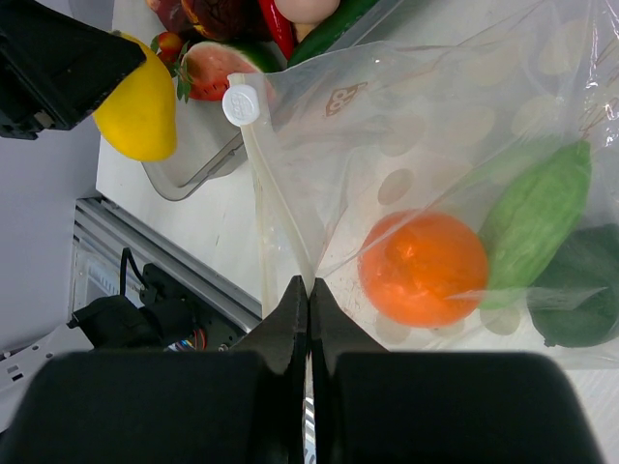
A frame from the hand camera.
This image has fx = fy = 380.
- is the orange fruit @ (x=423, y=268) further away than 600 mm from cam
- Nope.
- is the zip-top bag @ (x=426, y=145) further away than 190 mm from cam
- Yep.
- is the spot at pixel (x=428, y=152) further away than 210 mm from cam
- Yep.
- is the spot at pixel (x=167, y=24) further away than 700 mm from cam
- Nope.
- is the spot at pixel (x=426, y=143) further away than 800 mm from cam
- Nope.
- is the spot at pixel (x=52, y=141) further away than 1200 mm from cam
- Nope.
